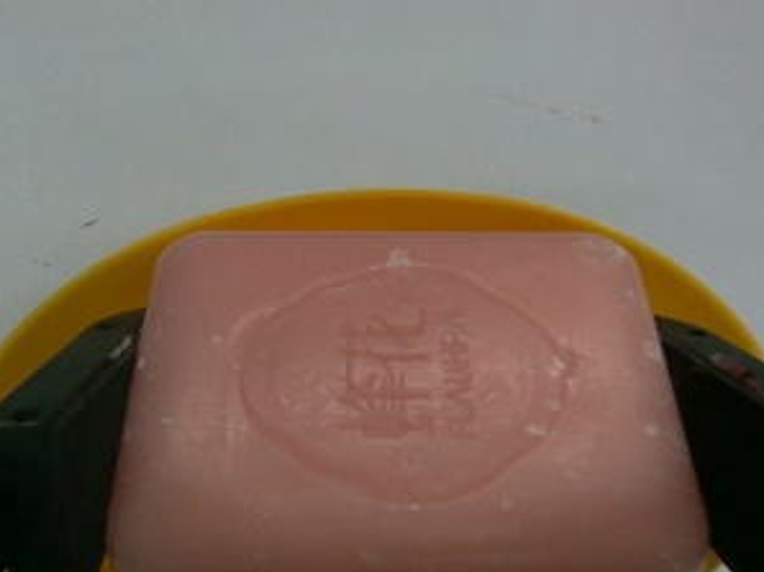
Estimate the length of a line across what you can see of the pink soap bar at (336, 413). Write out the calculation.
True size ≈ 7.5 cm
Edges: (127, 412), (676, 415)
Size in pixels = √((676 - 127)² + (415 - 412)²) = 549 px
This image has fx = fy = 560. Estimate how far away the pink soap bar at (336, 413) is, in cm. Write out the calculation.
Distance from the camera = focal length × true size / size in pixels = 560 × 7.5 / 549 = 7.7 cm
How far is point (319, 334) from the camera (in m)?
0.077
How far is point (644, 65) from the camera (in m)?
0.187
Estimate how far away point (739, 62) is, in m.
0.189
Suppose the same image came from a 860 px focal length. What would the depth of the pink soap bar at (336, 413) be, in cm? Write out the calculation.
Distance from the camera = focal length × true size / size in pixels = 860 × 7.5 / 549 = 11.7 cm
